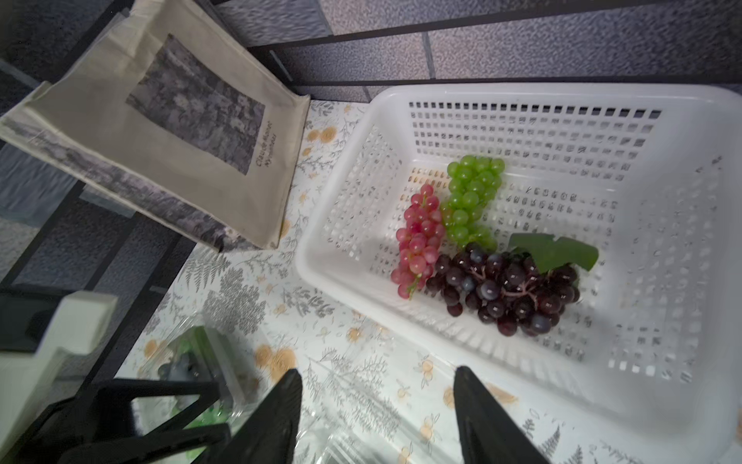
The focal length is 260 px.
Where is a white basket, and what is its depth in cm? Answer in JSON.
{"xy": [614, 155], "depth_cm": 27.9}
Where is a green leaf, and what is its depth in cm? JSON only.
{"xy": [552, 253], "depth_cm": 23.4}
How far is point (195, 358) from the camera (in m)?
0.35
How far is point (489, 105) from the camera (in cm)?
30.4
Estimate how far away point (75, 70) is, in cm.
30.8
